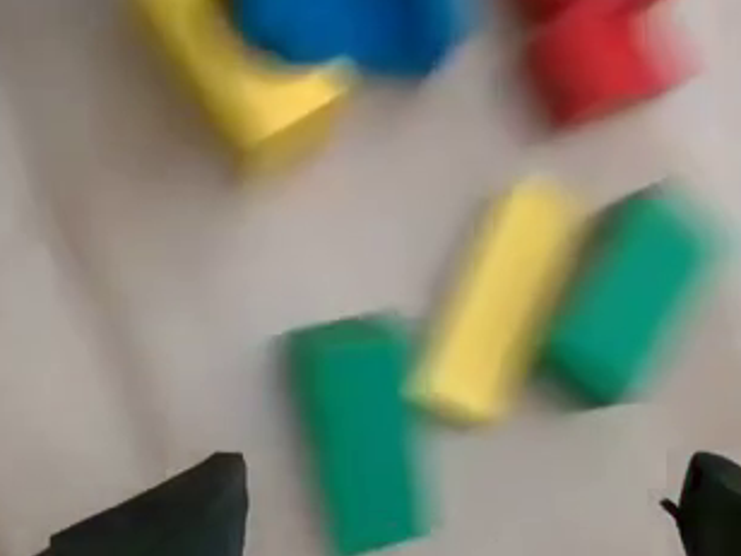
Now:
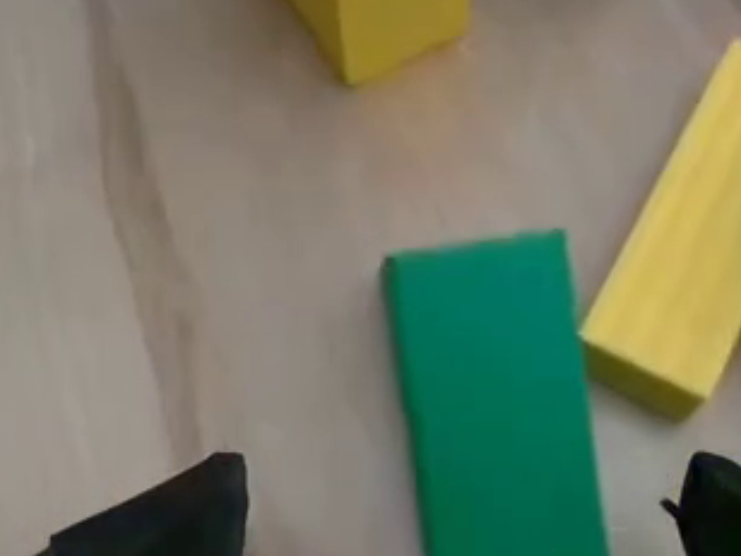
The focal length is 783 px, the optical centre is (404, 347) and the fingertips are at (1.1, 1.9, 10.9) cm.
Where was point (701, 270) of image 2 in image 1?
[489, 341]
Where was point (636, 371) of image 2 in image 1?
[455, 406]
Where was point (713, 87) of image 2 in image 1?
[503, 221]
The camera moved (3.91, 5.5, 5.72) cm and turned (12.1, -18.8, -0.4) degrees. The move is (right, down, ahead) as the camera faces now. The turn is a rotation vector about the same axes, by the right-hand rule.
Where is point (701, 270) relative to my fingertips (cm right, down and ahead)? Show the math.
In image 1: (489, 341)
Lens distortion: small
Without the rotation = (489, 341) rotated by (-12.1, 18.8, 0.4) degrees = (775, 520)
Parallax in y = 520 - 270 = 250 px
Pixels from centre = 520 - 347 = 173 px
Depth = (focal length * move down - pixels from centre * move ahead) / parallax = (783 * 5.5 - 173 * 5.72) / 250 = (4306.5 - 989.56) / 250 = 3316.94 / 250 = 13.3 cm
Right of the camera = (x - centre x) * depth / focal length = (701 - 404) * 13.3 / 783 = 5.0 cm
Down from the camera = (y - centre y) * depth / focal length = (270 - 347) * 13.3 / 783 = -1.3 cm
From the fingertips = (right, down, depth) - fingertips = (5.0, -1.3, 13.3) - (1.1, 1.9, 10.9) = (3.9, -3.2, 2.4) cm
If I closed now, would that point be between the fingertips? no
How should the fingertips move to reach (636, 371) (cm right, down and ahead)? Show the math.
In image 1: (455, 406)
Lens distortion: small
Without the rotation = (455, 406) rotated by (-12.1, 18.8, 0.4) degrees = (737, 593)
Parallax in y = 593 - 371 = 222 px
Pixels from centre = 593 - 347 = 246 px
Depth = (focal length * move down - pixels from centre * move ahead) / parallax = (783 * 5.5 - 246 * 5.72) / 222 = (4306.5 - 1407.12) / 222 = 2899.38 / 222 = 13.1 cm
Right of the camera = (x - centre x) * depth / focal length = (636 - 404) * 13.1 / 783 = 3.9 cm
Down from the camera = (y - centre y) * depth / focal length = (371 - 347) * 13.1 / 783 = 0.4 cm
From the fingertips = (right, down, depth) - fingertips = (3.9, 0.4, 13.1) - (1.1, 1.9, 10.9) = (2.8, -1.5, 2.2) cm
If I closed now, would that point be between the fingertips? no
